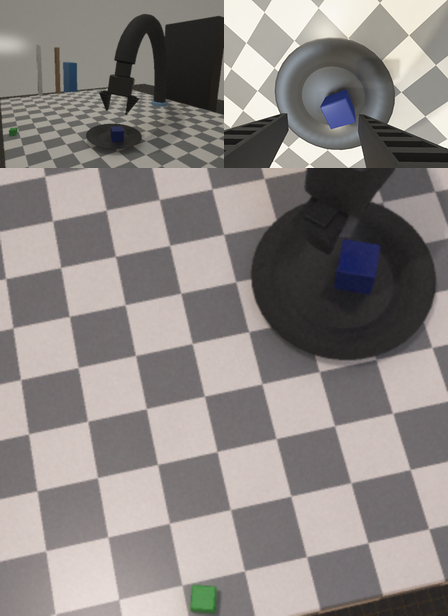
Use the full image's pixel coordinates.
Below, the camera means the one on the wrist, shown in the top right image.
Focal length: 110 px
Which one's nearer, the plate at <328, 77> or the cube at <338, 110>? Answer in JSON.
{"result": "cube"}
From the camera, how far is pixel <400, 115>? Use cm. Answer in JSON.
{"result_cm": 18.0}
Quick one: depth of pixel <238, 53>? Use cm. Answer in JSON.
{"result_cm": 18.3}
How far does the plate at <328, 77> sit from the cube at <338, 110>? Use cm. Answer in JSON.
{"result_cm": 5.4}
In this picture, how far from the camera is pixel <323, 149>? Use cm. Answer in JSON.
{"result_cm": 21.7}
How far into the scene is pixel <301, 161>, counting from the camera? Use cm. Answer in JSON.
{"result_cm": 23.3}
